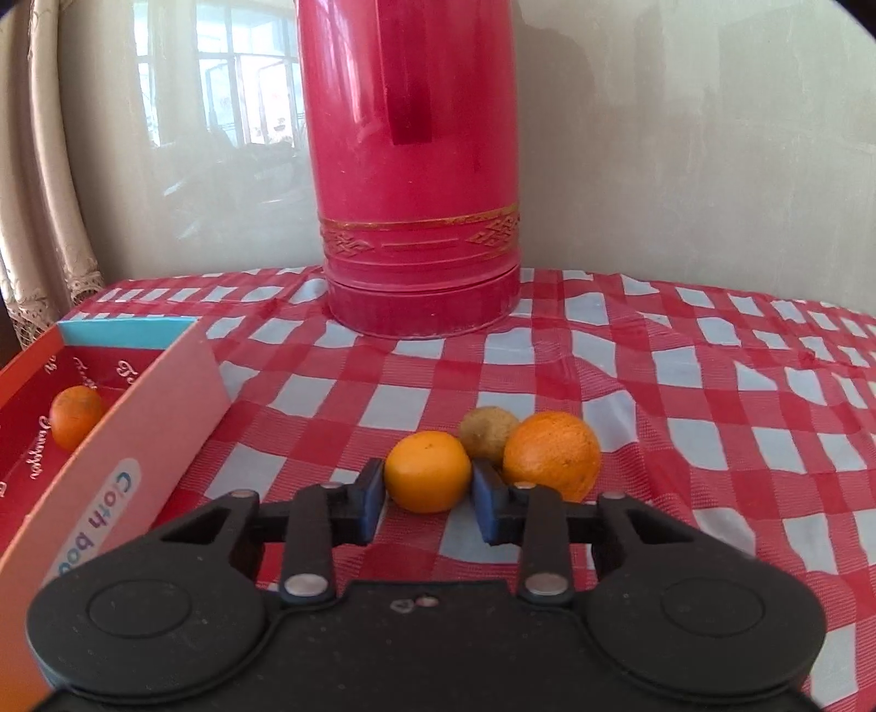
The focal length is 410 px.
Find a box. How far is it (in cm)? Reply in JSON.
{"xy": [96, 512], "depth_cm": 11.5}
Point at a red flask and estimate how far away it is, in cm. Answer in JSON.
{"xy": [411, 87], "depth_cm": 16.5}
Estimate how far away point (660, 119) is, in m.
0.27
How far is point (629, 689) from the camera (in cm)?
3.4
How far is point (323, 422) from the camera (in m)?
0.21
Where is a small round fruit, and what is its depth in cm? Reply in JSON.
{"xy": [427, 470], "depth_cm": 12.7}
